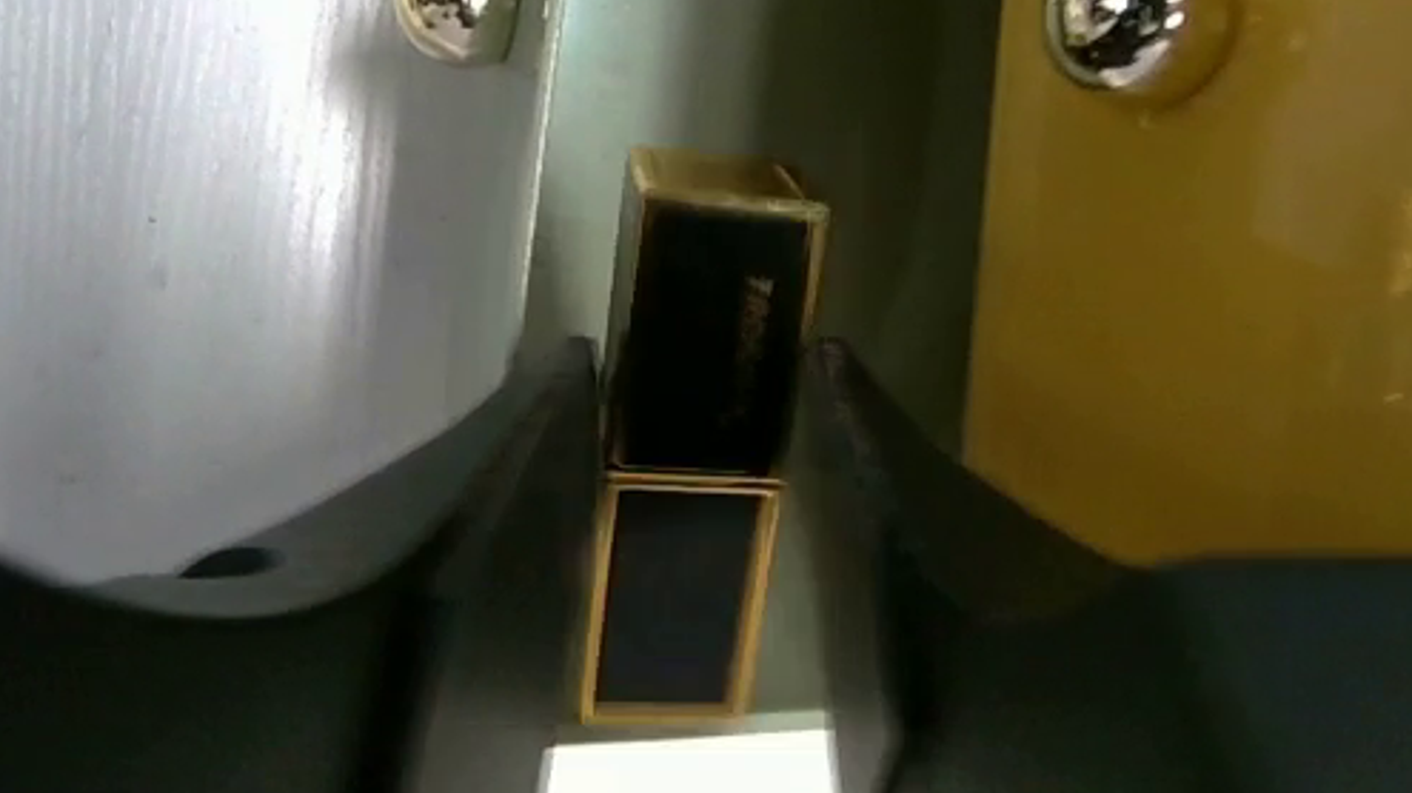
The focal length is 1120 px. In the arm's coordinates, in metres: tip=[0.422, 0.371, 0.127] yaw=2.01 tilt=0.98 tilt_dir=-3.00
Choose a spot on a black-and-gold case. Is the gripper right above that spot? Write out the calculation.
Black-and-gold case: pixel (700, 395)
Going straight down, the gripper lands at: (698, 363)
Error right in the image ≈ -0.005 m
Error up in the image ≈ -0.003 m
Image right, in the arm's axes = (cos(yaw), sin(yaw)) = (cos(2.01), sin(2.01)) = (-0.425, 0.905)
Image up, in the arm's axes = (-sin(yaw), cos(yaw)) = (-0.905, -0.425)
Move = error right × image right + error up × image up = -0.005 × (-0.425, 0.905) + (-0.003) × (-0.905, -0.425) = (0.005, -0.003) m
New position = tip + move = (0.422, 0.371) + (0.005, -0.003) = (0.427, 0.368) m
Distance to move = √(0.005² + (-0.003)²) = 0.006 m
Lined up (within 0.02 m)? 0.006 < 0.02, so yes
